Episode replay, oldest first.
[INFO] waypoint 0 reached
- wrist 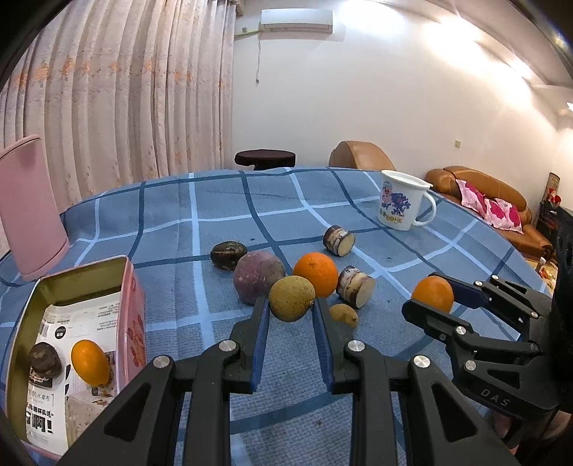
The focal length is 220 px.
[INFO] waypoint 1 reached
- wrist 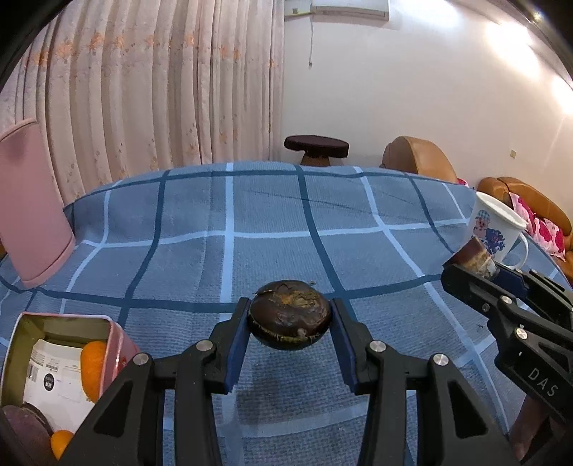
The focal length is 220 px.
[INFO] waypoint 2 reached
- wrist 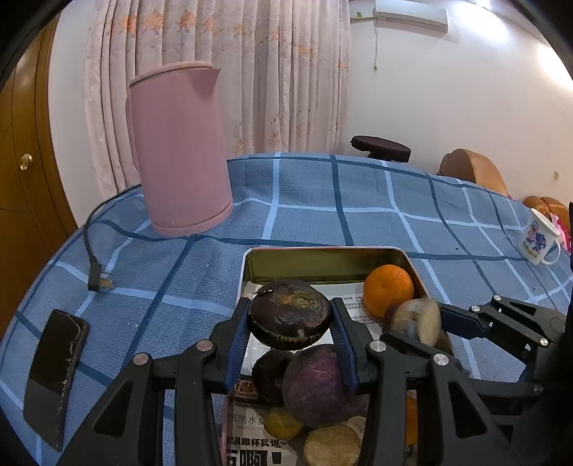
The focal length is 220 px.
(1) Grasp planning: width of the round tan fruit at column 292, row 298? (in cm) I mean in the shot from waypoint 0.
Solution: 2.4 centimeters
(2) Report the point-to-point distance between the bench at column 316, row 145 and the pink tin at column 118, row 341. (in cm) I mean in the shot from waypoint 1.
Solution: 199.0 centimeters
